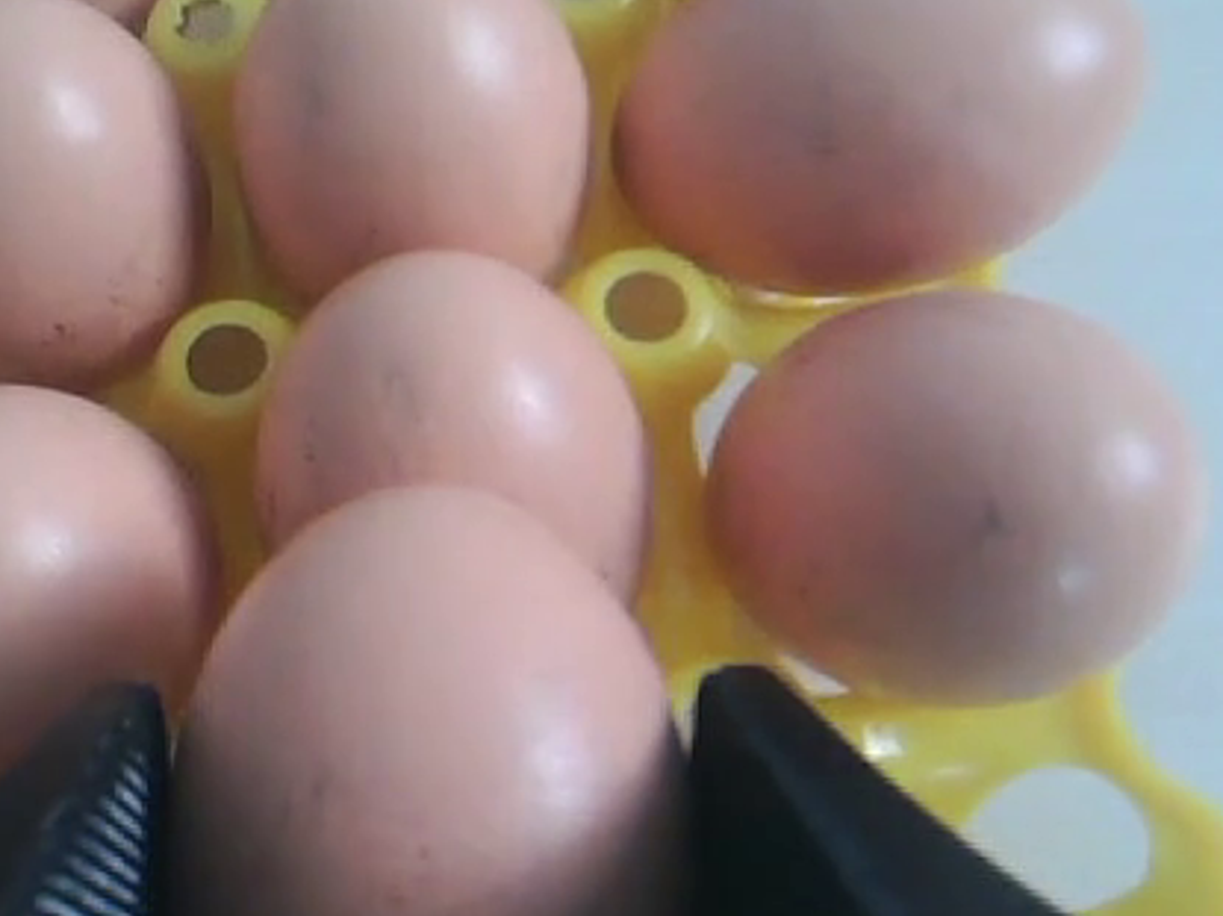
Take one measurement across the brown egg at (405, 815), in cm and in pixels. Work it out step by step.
Real size ≈ 3.7 cm
Opposite edges: (172, 815), (682, 815)
Size in pixels = 682 - 172 = 510 px
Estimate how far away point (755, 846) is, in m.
0.099
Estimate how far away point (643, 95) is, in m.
0.165
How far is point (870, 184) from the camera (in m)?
0.147
